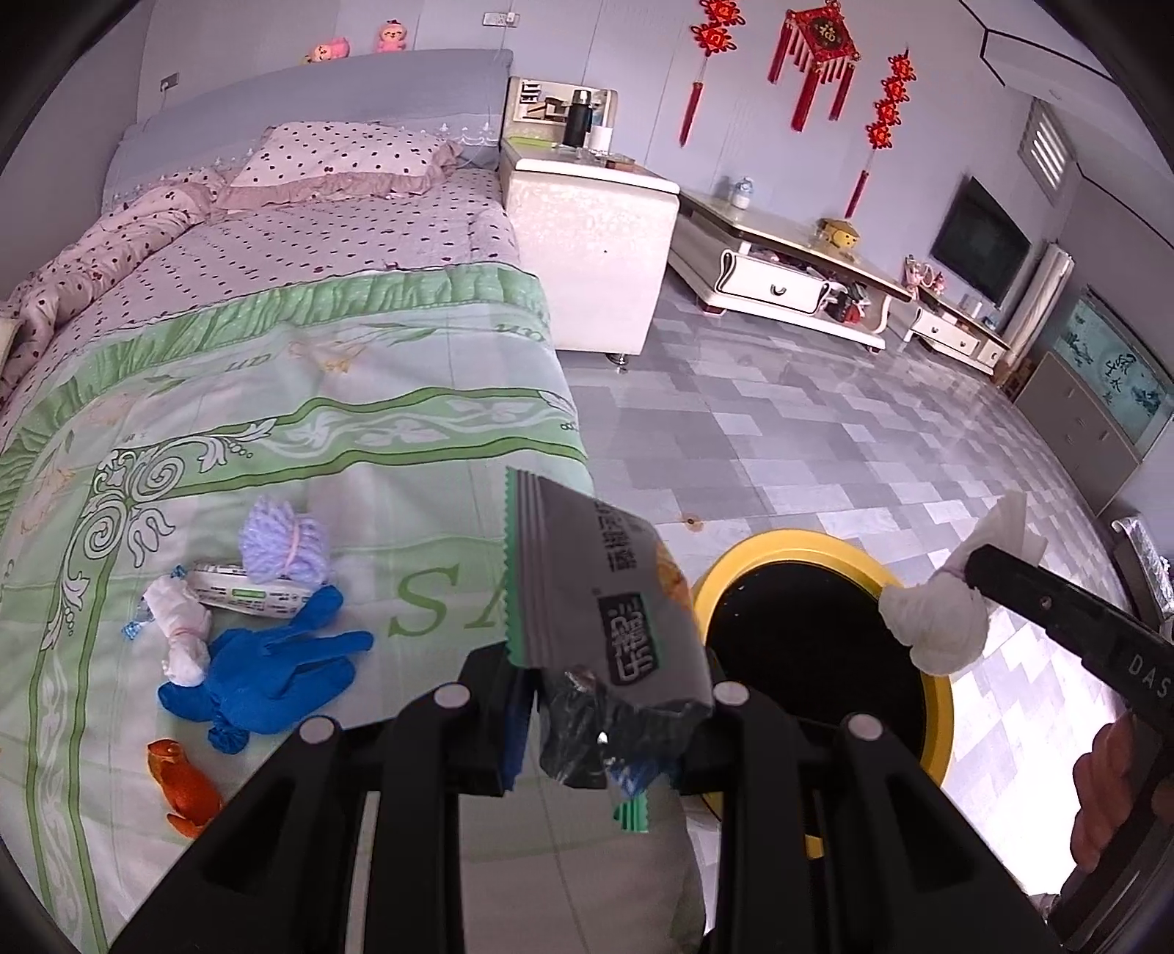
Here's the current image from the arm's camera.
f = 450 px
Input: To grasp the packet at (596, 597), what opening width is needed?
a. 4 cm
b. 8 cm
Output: a
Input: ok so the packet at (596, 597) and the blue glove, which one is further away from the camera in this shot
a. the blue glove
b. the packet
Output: a
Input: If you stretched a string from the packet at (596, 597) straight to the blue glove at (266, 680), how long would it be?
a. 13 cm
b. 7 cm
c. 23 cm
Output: c
